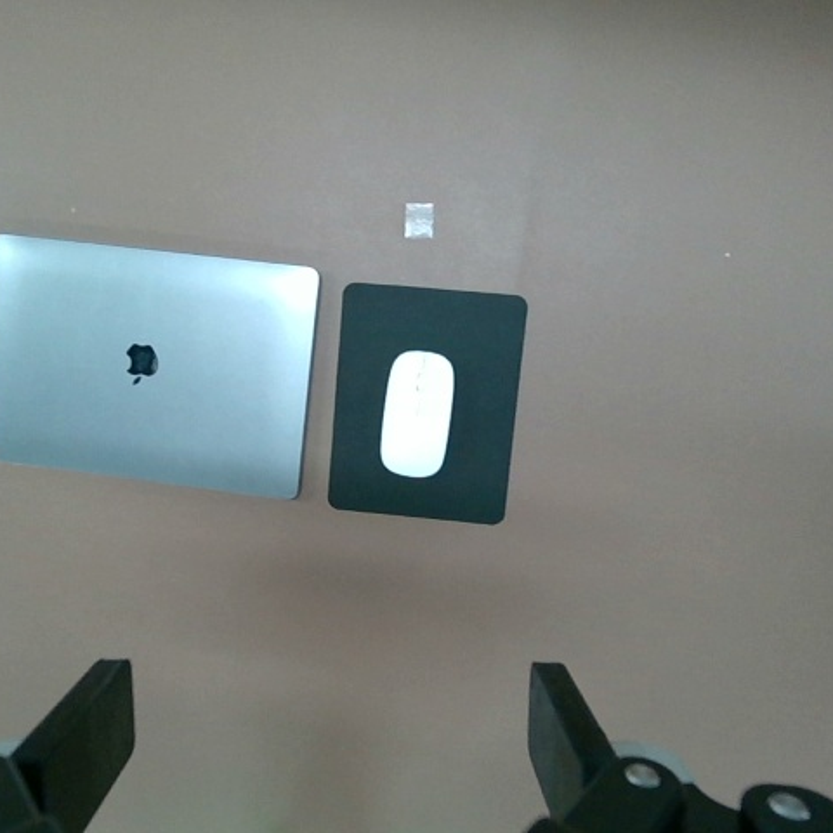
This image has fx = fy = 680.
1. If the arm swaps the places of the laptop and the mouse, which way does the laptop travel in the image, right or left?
right
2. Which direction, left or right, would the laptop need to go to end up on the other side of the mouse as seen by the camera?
right
